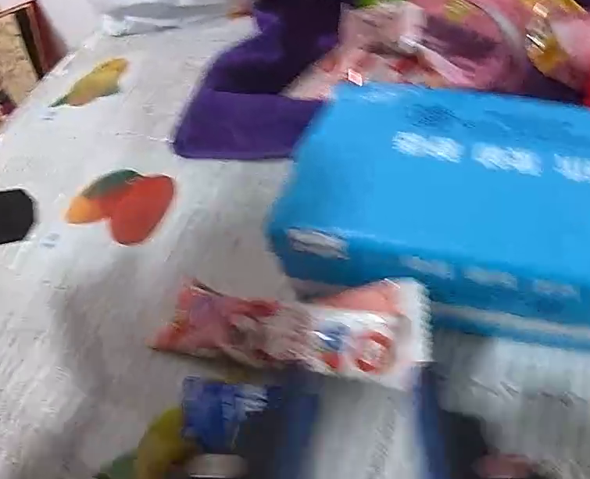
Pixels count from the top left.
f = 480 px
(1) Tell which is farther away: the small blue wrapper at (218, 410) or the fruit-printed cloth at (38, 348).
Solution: The fruit-printed cloth is the more distant one.
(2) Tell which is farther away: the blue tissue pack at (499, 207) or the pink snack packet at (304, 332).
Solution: The pink snack packet is the more distant one.
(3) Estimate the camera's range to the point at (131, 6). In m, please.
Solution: The point at (131, 6) sits about 0.419 m away.
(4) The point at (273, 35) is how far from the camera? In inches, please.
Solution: Roughly 11.2 in.
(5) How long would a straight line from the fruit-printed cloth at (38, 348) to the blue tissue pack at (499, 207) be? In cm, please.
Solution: roughly 22.8 cm
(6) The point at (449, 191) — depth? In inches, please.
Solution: 5.9 in or so.
